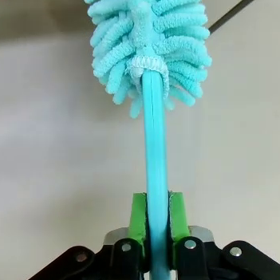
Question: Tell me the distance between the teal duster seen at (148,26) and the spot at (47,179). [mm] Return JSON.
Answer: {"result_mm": 198}

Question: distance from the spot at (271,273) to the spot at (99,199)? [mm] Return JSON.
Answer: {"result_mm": 217}

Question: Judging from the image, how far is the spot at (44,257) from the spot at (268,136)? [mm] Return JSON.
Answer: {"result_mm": 298}

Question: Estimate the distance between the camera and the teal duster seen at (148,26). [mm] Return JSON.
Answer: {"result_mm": 123}

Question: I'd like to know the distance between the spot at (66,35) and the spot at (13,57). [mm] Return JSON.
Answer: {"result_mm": 61}

